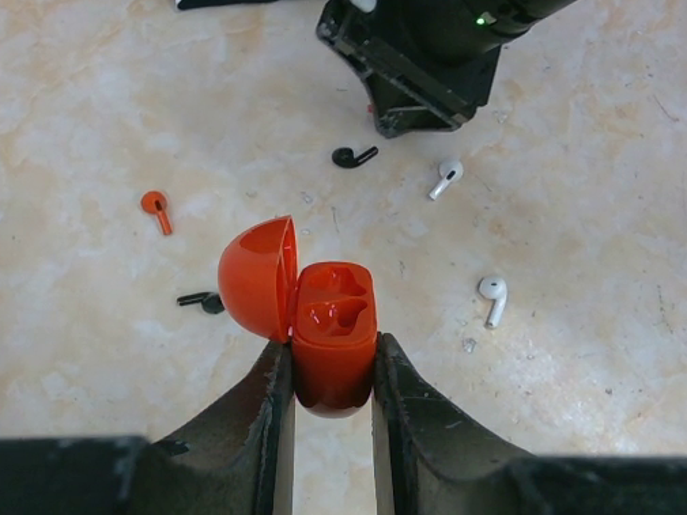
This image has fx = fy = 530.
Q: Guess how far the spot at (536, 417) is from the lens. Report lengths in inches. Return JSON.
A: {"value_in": 12.6}
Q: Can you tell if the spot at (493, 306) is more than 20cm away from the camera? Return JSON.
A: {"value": true}
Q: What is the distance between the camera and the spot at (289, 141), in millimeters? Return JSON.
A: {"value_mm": 383}
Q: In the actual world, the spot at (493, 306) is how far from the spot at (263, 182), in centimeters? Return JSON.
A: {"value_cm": 17.6}
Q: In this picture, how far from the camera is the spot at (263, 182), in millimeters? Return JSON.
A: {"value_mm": 372}
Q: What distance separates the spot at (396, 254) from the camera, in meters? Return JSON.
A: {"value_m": 0.355}
